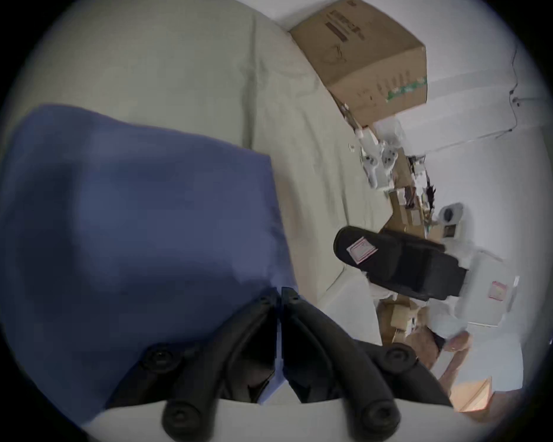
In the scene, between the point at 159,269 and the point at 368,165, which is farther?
the point at 368,165

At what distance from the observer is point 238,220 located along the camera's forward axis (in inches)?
5.02

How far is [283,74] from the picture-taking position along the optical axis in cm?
26.2

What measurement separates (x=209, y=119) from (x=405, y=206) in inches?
62.41

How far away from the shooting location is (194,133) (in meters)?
0.12

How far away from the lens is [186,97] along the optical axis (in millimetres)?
114

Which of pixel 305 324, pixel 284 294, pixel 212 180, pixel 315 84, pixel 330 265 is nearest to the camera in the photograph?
pixel 305 324

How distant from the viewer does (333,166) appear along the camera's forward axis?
29.9cm

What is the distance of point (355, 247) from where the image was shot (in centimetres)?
12.9

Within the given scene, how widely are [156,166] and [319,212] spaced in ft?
0.64

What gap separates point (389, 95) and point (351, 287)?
0.91 meters

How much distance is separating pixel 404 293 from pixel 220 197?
162 mm

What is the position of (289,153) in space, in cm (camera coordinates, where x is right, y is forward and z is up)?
(1.6, 20.4, 8.6)

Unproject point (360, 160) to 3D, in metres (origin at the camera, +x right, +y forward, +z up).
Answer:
(0.291, 0.511, 0.209)

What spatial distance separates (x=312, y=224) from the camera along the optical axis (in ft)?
0.68

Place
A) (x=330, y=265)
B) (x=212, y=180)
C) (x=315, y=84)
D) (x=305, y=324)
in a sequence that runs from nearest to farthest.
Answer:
(x=305, y=324) < (x=212, y=180) < (x=330, y=265) < (x=315, y=84)

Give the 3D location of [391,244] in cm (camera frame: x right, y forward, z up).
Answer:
(9.1, 11.3, -1.9)

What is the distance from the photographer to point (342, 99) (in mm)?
601

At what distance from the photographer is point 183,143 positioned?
0.345 feet

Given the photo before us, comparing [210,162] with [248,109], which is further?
[248,109]

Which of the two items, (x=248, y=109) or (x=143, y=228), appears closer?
(x=143, y=228)

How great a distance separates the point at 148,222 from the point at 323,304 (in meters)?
0.21

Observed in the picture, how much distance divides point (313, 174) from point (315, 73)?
22.46 inches
